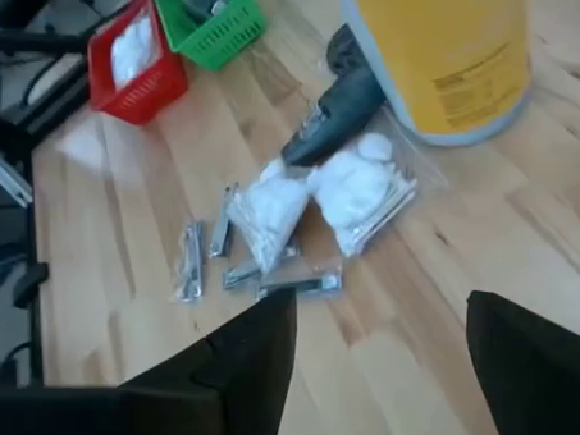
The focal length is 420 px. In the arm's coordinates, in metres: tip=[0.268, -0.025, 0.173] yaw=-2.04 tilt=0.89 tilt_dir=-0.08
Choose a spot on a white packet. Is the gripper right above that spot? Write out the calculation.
White packet: at (266, 206)
Spot straight below the gripper: (484, 376)
Gap right in the image ≈ -0.148 m
Gap up in the image ≈ 0.135 m
Image right, in the arm's axes = (cos(yaw), sin(yaw)) = (cos(-2.04), sin(-2.04)) = (-0.452, -0.892)
Image up, in the arm's axes = (-sin(yaw), cos(yaw)) = (0.892, -0.452)
Move = gap right * image right + gap up * image up = -0.148 * (-0.452, -0.892) + 0.135 * (0.892, -0.452) = (0.187, 0.071) m
New position = tip + move = (0.268, -0.025) + (0.187, 0.071) = (0.455, 0.046) m
Distance to move = sqrt(0.187^2 + 0.071^2) = 0.200 m
Lined up (within 0.02 m)? 0.200 >= 0.02, so no
